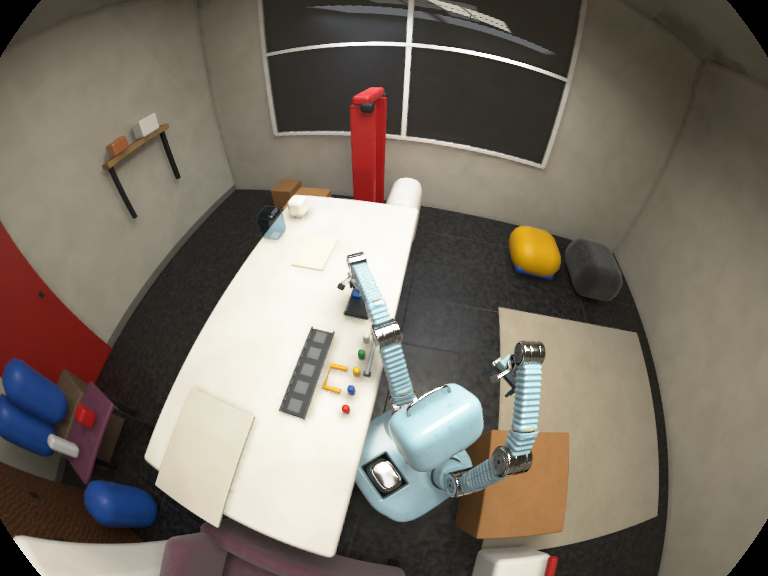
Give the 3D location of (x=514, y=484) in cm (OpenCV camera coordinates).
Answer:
(65.8, 99.1, 99.7)

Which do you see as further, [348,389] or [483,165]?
[483,165]

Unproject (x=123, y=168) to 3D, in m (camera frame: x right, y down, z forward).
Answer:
(-2.519, -1.155, 1.549)

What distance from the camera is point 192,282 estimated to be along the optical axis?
2310 millimetres

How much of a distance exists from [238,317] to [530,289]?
244.0cm

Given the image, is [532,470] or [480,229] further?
[480,229]

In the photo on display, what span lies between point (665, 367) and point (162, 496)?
454.3 cm

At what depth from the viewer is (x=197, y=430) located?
2.713ft

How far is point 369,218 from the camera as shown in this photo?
1.726 meters

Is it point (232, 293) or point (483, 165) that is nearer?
point (232, 293)

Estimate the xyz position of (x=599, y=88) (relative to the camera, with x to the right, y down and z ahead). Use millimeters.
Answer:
(2074, -1920, 1484)

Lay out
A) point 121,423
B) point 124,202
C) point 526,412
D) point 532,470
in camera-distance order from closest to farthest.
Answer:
point 526,412 < point 532,470 < point 121,423 < point 124,202

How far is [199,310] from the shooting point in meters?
2.101

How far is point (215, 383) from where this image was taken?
98.8 cm

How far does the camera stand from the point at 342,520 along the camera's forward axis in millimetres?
698

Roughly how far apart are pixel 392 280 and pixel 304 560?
1.473 meters

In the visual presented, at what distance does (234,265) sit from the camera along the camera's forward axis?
8.088ft

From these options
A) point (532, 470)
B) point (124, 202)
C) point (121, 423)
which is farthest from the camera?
point (124, 202)

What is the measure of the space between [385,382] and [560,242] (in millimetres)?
2741

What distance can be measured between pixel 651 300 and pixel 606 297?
0.766 meters

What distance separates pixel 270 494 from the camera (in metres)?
0.727

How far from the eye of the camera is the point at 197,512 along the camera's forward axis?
1.980ft

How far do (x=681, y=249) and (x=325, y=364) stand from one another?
11.236 ft
